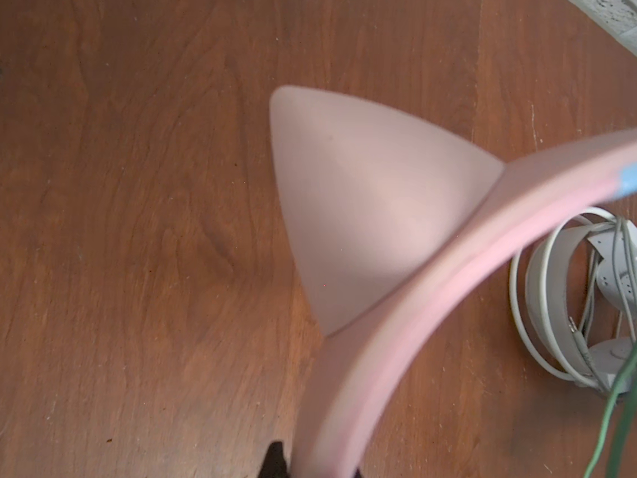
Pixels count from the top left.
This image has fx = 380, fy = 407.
I'd like the distance from the camera to the surface at (158, 282). In centimetres, please. Leave out the unit.
=> 23.3
Between the surface at (530, 176) and the surface at (196, 247), which is nearer the lens?
=> surface at (530, 176)
distance from camera to the surface at (177, 173) (centimetres)? Leave out the unit.
=> 24.2
the depth at the surface at (511, 143) (centimetres)? Leave out the unit.
=> 41.7
What's the z-distance of the surface at (201, 6) from the camera (centimetres)? Leave out the unit.
=> 25.7
In this photo, does the surface at (581, 85) lie less than 100cm from the point the shot was taken from? (yes/no)
=> yes
Next, the distance between the surface at (158, 282) and the surface at (511, 143). In centimetres, please. Leave out the unit.
=> 38.1
